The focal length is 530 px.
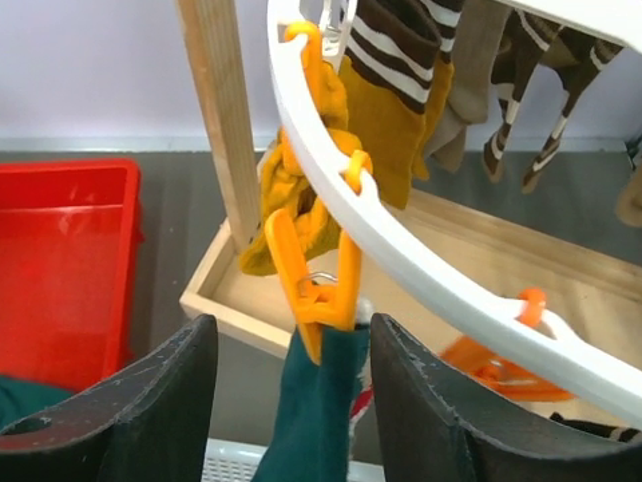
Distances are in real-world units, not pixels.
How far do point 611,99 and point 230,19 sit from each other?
544mm

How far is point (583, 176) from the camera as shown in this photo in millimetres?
711

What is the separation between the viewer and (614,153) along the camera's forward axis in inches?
28.79

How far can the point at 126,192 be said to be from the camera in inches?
23.18

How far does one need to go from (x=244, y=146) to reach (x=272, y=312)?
8.02 inches

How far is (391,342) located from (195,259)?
54.2 cm

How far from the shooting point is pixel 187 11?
32.7 cm

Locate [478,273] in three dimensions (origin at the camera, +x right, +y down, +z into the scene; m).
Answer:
(0.187, 0.039, 0.628)

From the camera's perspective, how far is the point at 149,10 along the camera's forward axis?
56.1 centimetres

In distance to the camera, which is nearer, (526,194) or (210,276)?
(210,276)

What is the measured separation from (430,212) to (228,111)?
1.009ft

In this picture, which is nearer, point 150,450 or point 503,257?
point 150,450

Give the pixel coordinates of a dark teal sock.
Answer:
[306,451]

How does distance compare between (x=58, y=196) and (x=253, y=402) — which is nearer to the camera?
(x=253, y=402)

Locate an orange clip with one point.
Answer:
[327,281]

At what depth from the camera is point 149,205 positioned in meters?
0.671

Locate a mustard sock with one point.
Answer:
[393,129]

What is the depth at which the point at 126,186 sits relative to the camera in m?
0.592

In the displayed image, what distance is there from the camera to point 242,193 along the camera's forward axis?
20.68 inches

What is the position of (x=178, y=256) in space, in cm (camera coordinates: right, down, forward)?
(-17.4, 1.9, 63.6)
